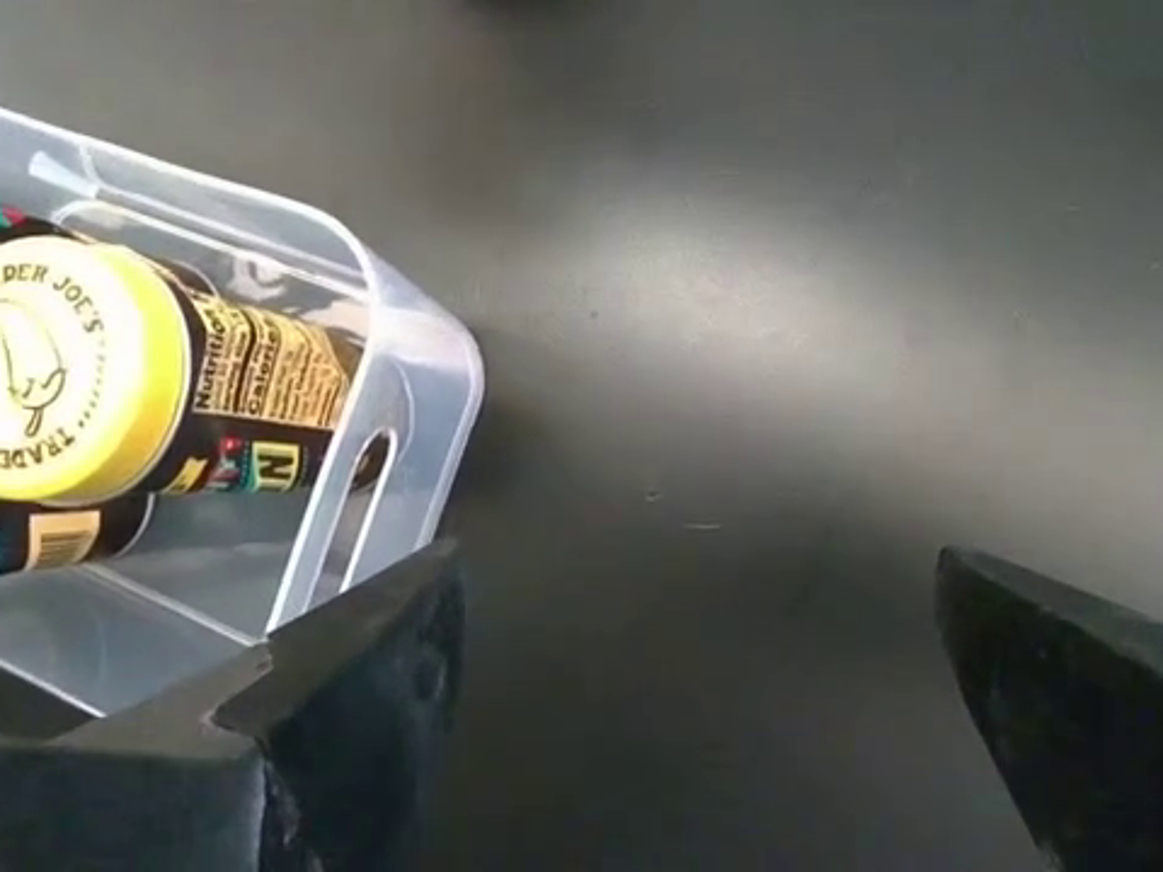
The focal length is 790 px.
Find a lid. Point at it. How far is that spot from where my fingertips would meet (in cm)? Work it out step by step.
Where the fingertips would meet: at (709, 574), depth: about 10.9 cm
Lid: at (49, 374), depth: about 14.0 cm
Forward = object depth - fingertip depth = 14.0 - 10.9 = 3.1 cm
Right of the fingertips: about -11.6 cm
Down from the fingertips: about -3.1 cm
Distance = sqrt(forward^2 + right^2 + down^2) = sqrt(3.1^2 + (-11.6)^2 + (-3.1)^2) = 12.4 cm
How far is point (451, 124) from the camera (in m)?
0.253
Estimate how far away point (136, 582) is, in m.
0.264
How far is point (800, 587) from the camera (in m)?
0.225
